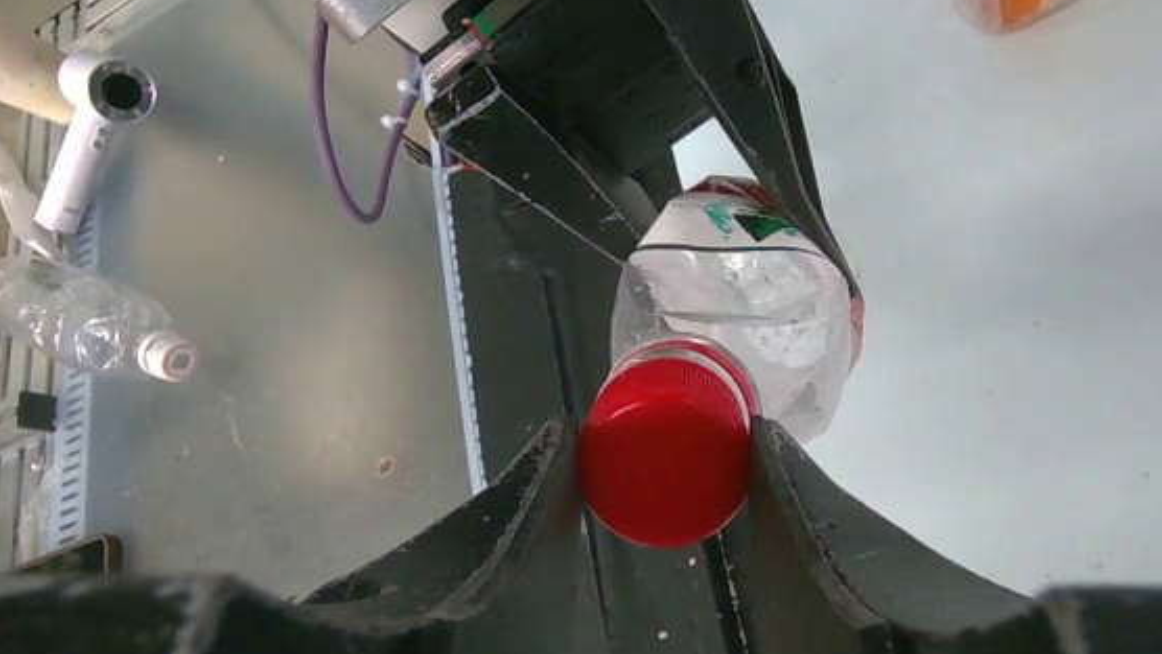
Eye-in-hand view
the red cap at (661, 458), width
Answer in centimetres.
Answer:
2.5
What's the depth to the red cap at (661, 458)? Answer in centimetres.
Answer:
13.7
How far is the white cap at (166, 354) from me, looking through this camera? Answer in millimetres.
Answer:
546
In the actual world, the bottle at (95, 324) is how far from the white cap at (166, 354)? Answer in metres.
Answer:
0.066
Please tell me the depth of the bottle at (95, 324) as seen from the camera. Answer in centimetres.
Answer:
56.3
